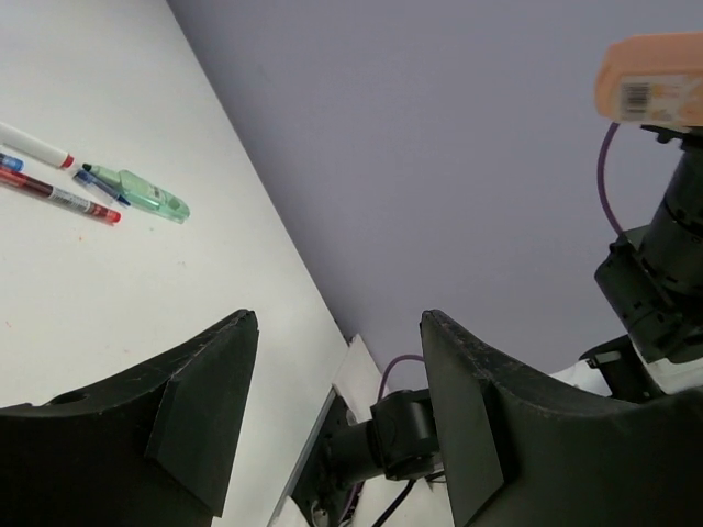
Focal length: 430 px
Is it the case that the spot at (x=525, y=402) is closer to the camera than the spot at (x=338, y=395)?
=> Yes
delta depth the spot at (x=304, y=298) vs the spot at (x=287, y=344) in centimetres?
=> 10.9 centimeters
Depth-wise, how much farther is the spot at (x=470, y=320) than the spot at (x=669, y=413) in centimetres?
=> 69.9 centimeters
How far does the spot at (x=653, y=245) lie from the point of view of this shot in centimetres?
=> 24.7 centimeters
Tell me how far it is between the spot at (x=338, y=395) and the spot at (x=653, y=245). Answer in centimetres.
=> 45.1 centimeters
